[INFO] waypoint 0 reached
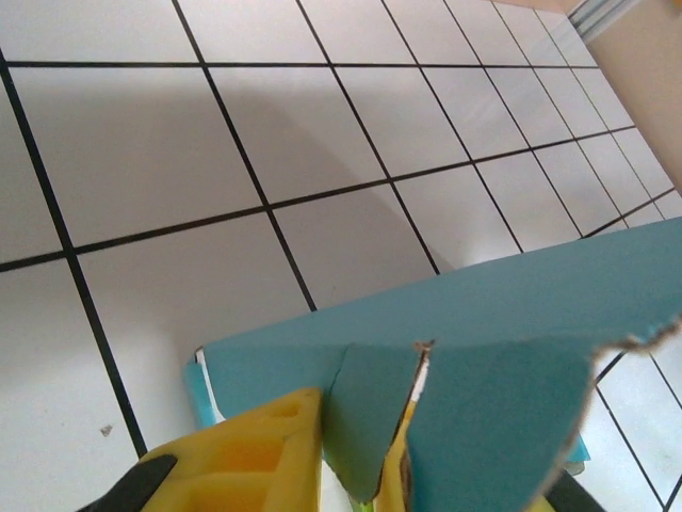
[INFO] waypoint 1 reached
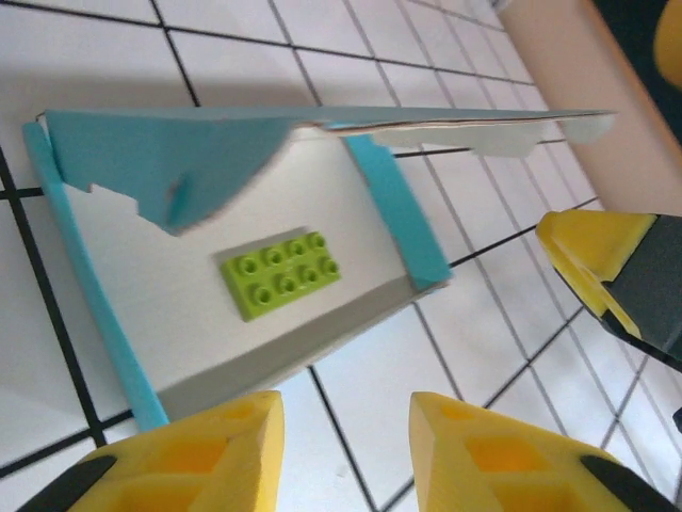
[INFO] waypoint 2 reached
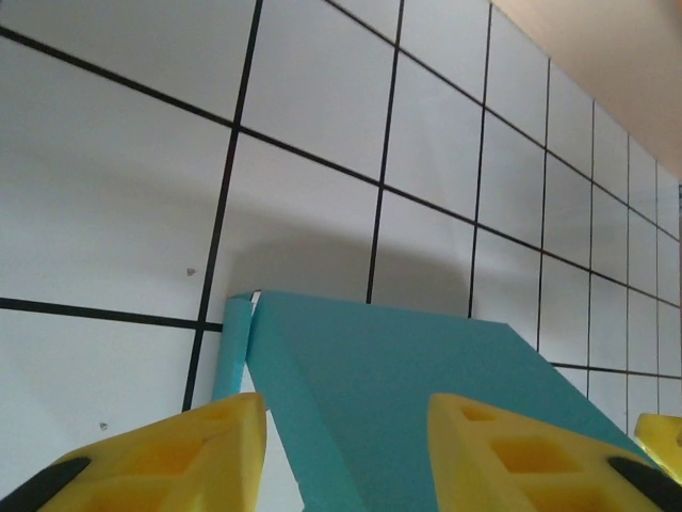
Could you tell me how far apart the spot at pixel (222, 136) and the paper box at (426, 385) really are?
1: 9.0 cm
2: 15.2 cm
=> 2
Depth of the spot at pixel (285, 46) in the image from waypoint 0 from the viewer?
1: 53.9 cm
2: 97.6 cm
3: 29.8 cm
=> 3
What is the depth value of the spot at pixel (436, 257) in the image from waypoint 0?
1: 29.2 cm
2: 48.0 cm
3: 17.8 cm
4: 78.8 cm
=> 1
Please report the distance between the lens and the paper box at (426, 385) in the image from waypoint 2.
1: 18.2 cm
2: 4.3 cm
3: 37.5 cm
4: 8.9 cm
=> 1
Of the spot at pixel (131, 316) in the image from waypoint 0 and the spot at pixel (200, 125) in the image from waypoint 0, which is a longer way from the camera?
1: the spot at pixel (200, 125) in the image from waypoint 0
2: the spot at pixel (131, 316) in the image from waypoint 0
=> 1
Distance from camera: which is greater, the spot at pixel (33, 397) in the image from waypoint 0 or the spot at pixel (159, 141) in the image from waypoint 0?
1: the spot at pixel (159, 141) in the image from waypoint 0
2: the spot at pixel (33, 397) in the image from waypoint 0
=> 1
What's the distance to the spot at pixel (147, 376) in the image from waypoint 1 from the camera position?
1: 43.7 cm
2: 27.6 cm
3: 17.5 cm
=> 3
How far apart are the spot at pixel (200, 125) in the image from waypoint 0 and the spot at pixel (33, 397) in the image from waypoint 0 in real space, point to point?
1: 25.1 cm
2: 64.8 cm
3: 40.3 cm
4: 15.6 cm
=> 4
